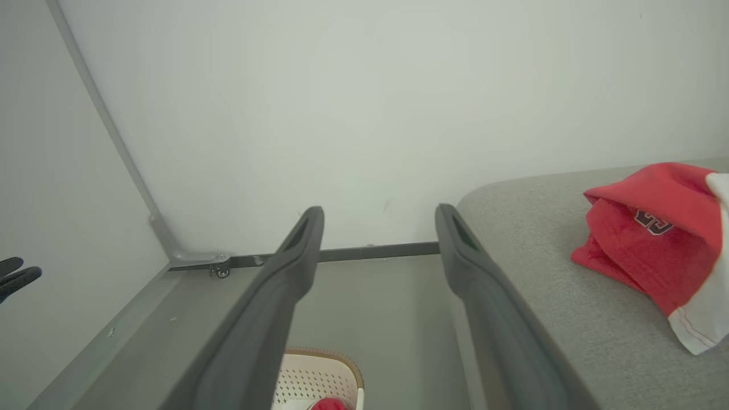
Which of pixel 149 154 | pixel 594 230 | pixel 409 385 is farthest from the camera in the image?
pixel 149 154

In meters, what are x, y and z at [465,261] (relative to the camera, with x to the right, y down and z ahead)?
(0.028, 0.009, 0.081)

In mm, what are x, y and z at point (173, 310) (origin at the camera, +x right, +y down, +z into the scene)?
(-615, 261, 882)

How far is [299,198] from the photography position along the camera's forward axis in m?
0.863

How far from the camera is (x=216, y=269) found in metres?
0.972

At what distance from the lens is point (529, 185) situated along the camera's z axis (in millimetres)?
462

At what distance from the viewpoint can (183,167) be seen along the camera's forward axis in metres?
0.847

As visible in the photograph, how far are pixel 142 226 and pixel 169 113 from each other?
1.231 ft

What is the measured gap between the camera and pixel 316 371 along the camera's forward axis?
53.6 centimetres

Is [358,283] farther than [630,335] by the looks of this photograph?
Yes

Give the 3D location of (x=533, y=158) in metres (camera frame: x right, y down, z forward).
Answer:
(0.427, -0.178, 0.726)

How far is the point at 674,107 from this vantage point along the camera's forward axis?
2.023 feet

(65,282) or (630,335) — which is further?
(65,282)

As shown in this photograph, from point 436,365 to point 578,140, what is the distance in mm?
639

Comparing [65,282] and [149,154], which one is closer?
[65,282]

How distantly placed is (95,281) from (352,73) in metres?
0.855

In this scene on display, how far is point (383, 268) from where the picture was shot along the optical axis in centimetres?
90.5

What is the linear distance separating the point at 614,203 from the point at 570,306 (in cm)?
10.9

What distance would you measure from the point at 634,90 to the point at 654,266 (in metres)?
0.622

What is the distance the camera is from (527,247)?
348 millimetres

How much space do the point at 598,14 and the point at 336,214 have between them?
75.8cm

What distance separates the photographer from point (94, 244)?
0.729 m

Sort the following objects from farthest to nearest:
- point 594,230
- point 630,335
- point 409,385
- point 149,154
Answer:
point 149,154
point 409,385
point 594,230
point 630,335
